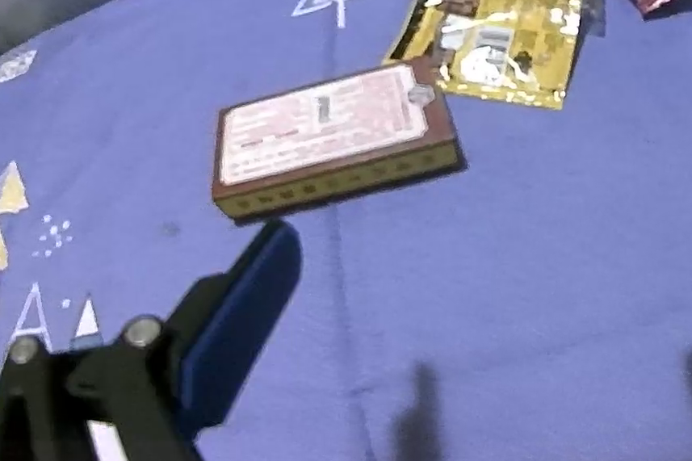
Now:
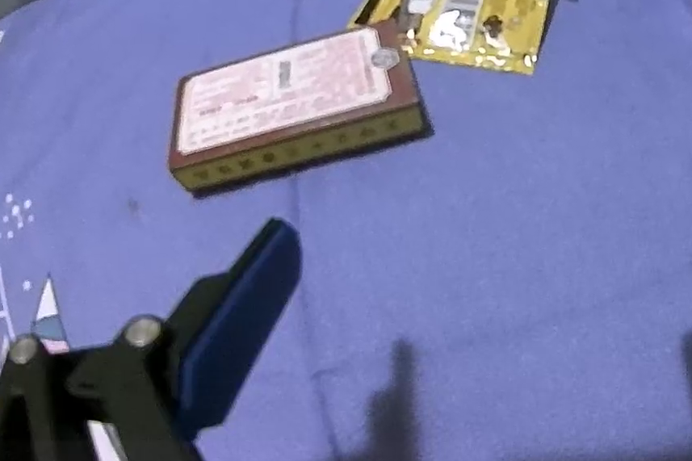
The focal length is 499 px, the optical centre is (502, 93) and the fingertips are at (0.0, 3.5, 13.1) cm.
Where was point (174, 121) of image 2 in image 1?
[216, 152]
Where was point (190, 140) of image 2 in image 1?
[232, 171]
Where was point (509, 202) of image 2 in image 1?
[538, 232]
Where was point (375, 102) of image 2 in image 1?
[413, 138]
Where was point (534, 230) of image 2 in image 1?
[561, 258]
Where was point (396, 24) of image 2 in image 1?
[429, 60]
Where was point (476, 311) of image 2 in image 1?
[503, 333]
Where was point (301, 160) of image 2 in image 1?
[340, 191]
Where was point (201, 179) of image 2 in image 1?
[242, 208]
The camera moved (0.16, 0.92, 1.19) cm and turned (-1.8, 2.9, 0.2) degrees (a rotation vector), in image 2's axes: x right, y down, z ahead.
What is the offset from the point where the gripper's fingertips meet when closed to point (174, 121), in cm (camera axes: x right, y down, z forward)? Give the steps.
Match in image 1: (216, 152)
Lens distortion: too large to triangulate
Estimated depth ≈ 19.9 cm
Right of the camera ≈ -15.5 cm
Down from the camera ≈ 1.3 cm
From the fingertips = (right, down, depth) - fingertips = (-15.5, 1.3, 19.9) - (0.0, 3.5, 13.1) = (-15.5, -2.2, 6.8) cm
If I closed now, would that point be between the fingertips? no
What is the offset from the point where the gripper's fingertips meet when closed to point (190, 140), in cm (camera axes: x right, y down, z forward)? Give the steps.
Match in image 1: (232, 171)
Lens distortion: too large to triangulate
Estimated depth ≈ 19.2 cm
Right of the camera ≈ -14.1 cm
Down from the camera ≈ 2.1 cm
From the fingertips = (right, down, depth) - fingertips = (-14.1, 2.1, 19.2) - (0.0, 3.5, 13.1) = (-14.1, -1.4, 6.1) cm
If I closed now, would that point be between the fingertips? no
